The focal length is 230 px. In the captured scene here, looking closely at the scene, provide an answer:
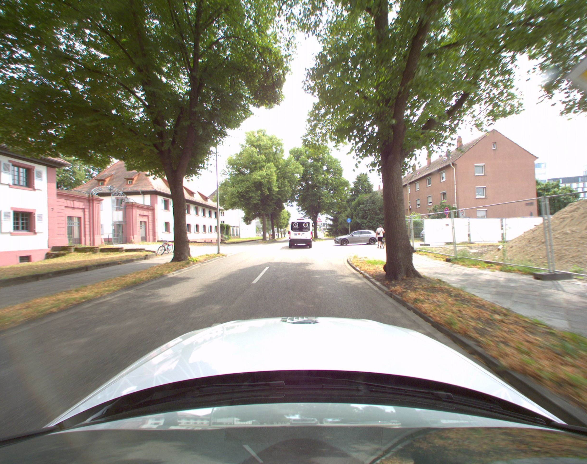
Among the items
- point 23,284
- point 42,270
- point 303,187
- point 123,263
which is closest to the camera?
point 23,284

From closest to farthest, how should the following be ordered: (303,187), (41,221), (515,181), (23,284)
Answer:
(23,284), (41,221), (515,181), (303,187)

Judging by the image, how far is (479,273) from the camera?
6.62m

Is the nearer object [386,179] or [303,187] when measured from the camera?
[386,179]

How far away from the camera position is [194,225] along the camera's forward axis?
39759 mm

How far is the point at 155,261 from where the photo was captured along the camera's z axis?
1282cm

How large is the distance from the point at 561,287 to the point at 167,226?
35581 millimetres

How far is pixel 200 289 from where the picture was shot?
6405 mm

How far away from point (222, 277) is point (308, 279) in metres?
3.01

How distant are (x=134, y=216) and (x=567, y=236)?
33054 mm

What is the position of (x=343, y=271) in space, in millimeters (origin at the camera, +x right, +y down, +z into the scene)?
(1829, 1422, 8474)

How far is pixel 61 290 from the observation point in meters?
6.34

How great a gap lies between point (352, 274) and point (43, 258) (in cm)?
2122

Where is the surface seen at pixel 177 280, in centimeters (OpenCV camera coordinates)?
(-378, 158, 765)

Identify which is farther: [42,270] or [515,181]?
[515,181]

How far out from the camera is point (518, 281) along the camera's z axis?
5468mm

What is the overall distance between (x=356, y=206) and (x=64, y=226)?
34.1 meters

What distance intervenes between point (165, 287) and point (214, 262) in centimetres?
539

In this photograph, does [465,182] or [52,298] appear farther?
[465,182]

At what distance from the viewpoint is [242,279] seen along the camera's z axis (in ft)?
24.3

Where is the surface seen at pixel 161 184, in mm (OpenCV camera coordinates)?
(-18601, -6658, 32902)

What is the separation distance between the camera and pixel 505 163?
1087 inches

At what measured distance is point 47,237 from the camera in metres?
16.8
